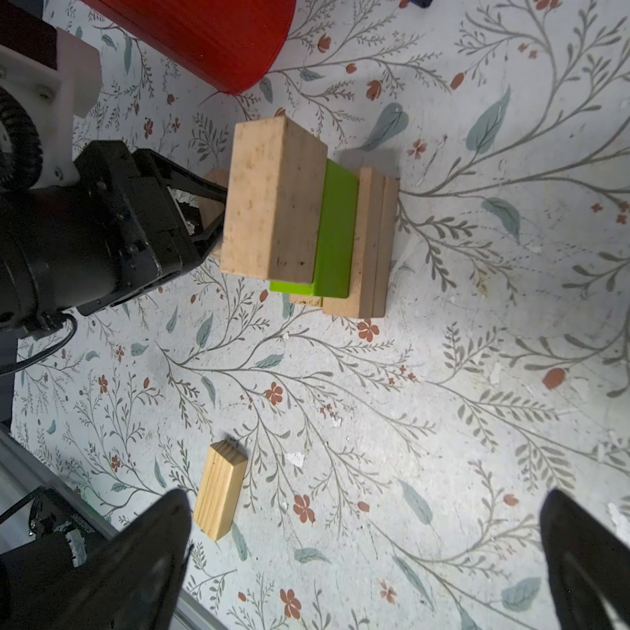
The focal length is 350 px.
Scanning the image right to left, which of the lime green block @ (333, 256) or the grooved pale block @ (224, 460) would the arm reach last? Format: JSON
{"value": "the grooved pale block"}

True or false: from the camera, it is false that the grooved pale block @ (224, 460) is left of the lime green block @ (333, 256)? Format: JSON
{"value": "false"}

